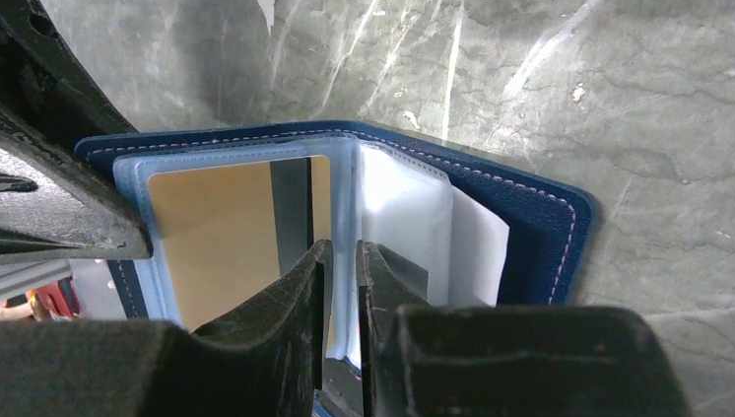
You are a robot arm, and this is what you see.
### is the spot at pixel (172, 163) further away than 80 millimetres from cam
Yes.

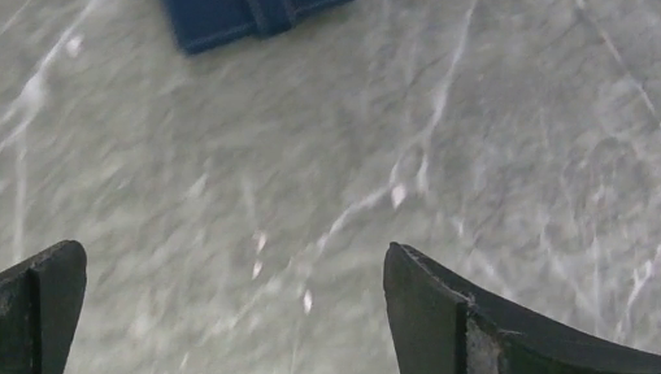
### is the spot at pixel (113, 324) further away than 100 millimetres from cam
Yes.

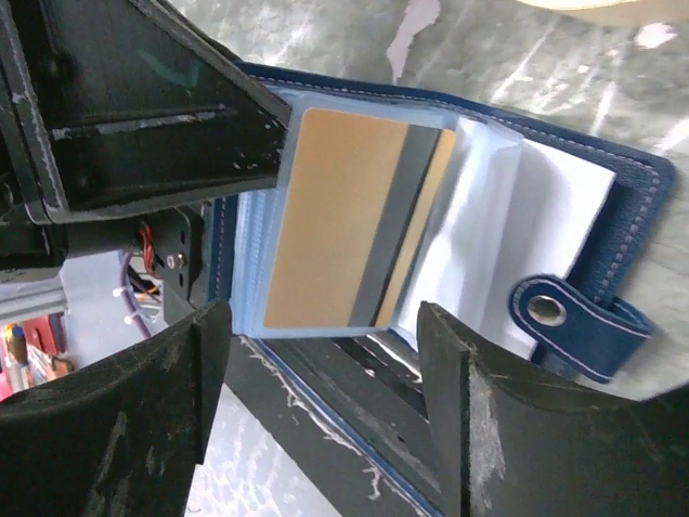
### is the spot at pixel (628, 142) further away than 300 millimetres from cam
No.

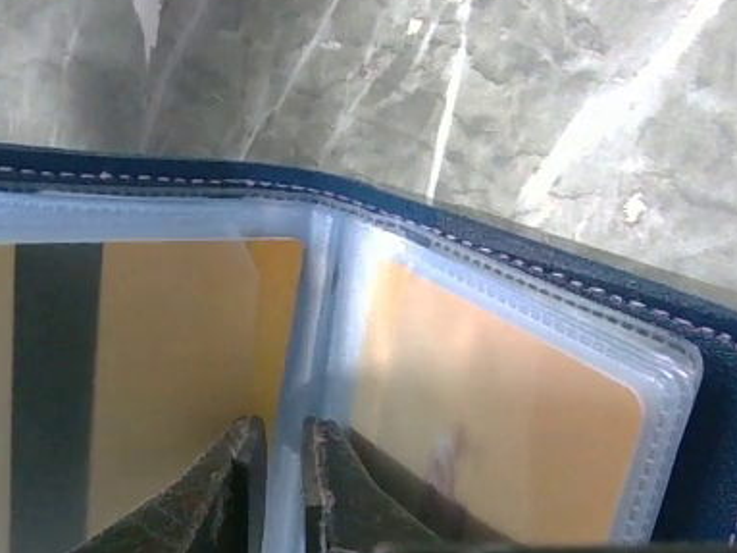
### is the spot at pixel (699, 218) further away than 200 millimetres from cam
No.

